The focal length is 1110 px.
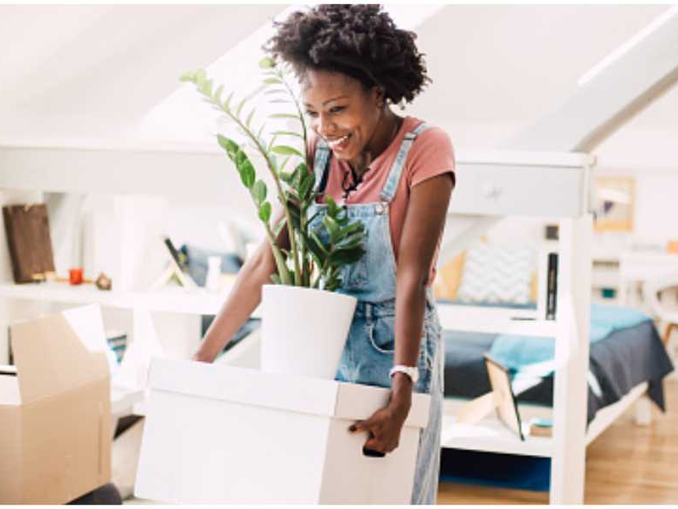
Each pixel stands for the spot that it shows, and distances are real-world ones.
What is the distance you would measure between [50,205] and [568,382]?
6.01ft

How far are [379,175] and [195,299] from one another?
1.79 metres

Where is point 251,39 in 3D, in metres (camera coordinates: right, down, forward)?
(-0.34, -0.84, 4.37)

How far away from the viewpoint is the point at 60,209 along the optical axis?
3793 mm

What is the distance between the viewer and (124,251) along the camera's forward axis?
3508 millimetres

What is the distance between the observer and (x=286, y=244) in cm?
186

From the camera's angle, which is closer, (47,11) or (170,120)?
(47,11)

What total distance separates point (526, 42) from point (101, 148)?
2981 mm

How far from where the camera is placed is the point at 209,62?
378 centimetres

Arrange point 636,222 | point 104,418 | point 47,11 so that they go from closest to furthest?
point 104,418
point 47,11
point 636,222

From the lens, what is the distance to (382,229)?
173cm

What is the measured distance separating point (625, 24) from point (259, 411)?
4301 millimetres

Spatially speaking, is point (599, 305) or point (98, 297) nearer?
point (98, 297)

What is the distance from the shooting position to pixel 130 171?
3395 millimetres

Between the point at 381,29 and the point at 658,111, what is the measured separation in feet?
15.8

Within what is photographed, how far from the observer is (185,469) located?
5.42ft

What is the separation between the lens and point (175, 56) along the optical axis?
144 inches

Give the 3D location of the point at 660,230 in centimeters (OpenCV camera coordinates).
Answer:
(184, -14, 632)

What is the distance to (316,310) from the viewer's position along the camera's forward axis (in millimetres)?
1678

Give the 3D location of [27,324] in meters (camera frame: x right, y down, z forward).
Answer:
(-0.60, 0.13, 2.17)

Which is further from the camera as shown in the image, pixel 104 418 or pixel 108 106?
pixel 108 106

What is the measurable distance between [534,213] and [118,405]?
1.26 m

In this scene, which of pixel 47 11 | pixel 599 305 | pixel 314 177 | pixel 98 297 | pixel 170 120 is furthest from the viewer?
pixel 599 305
